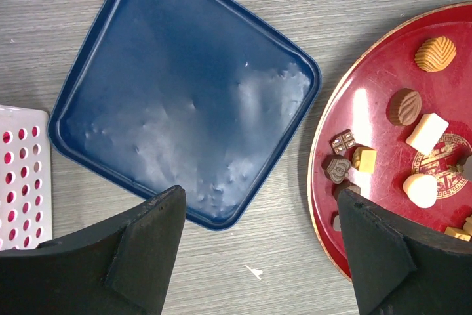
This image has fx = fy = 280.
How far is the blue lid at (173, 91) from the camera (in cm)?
23.7
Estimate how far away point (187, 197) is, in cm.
27.5
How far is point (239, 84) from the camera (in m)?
0.256
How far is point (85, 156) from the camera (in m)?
0.257
